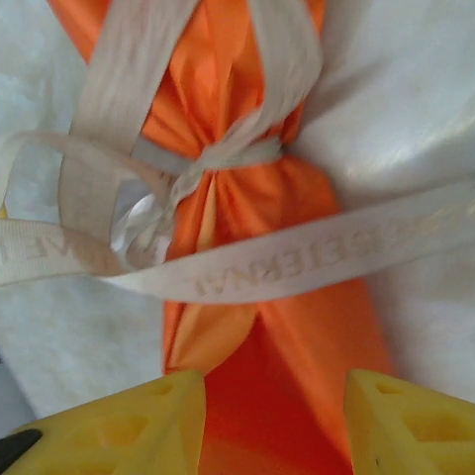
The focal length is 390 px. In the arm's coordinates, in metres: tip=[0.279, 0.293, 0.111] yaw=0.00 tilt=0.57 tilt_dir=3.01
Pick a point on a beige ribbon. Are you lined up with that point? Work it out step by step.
Beige ribbon: at (282, 261)
Where the gripper would land: (379, 268)
Gap right in the image ≈ -0.030 m
Gap up in the image ≈ 0.005 m
Image right, in the arm's axes = (cos(yaw), sin(yaw)) = (cos(0.00), sin(0.00)) = (1.000, 0.000)
Image up, in the arm's axes = (-sin(yaw), cos(yaw)) = (0.000, 1.000)
Move = gap right × image right + gap up × image up = -0.030 × (1.000, 0.000) + 0.005 × (0.000, 1.000) = (-0.030, 0.005) m
Target = tip + move = (0.279, 0.293) + (-0.030, 0.005) = (0.249, 0.298) m
Length of the move = √((-0.030)² + 0.005²) = 0.030 m
Lined up (within 0.02 m)? 0.030 ≥ 0.02, so no
